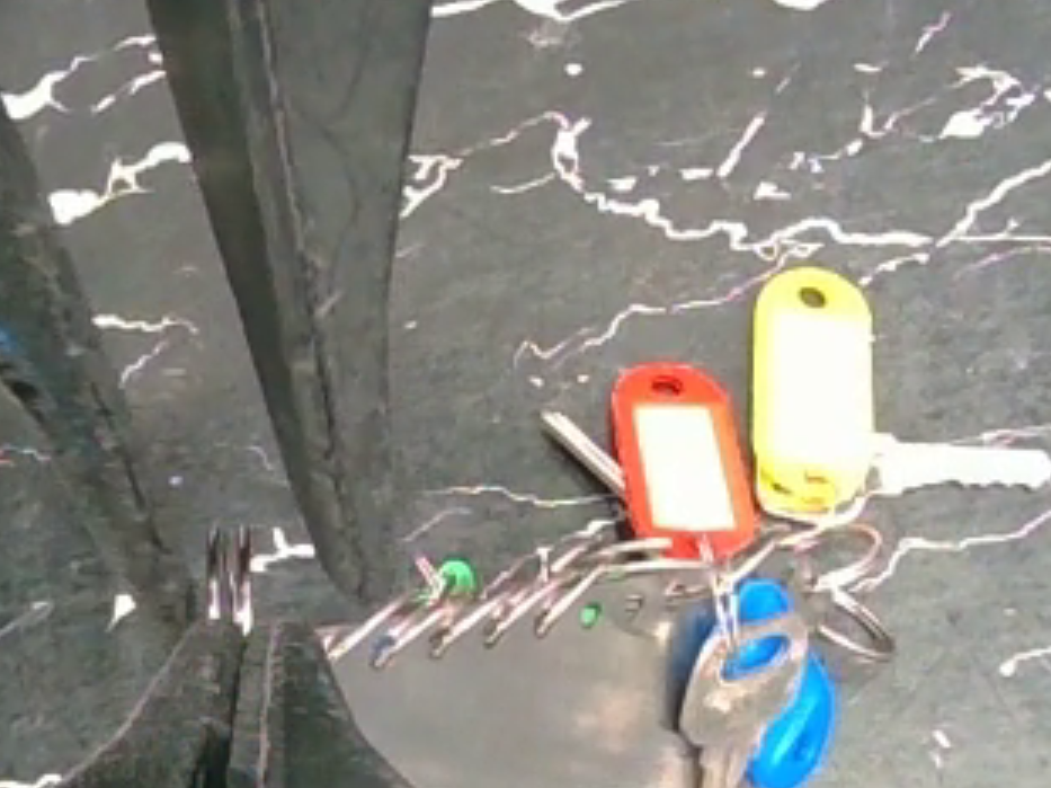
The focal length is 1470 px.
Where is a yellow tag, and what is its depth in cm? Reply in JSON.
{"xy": [812, 414], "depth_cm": 27.2}
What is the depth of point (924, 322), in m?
0.284
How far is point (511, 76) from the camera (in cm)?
32.4
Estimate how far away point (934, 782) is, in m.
0.253
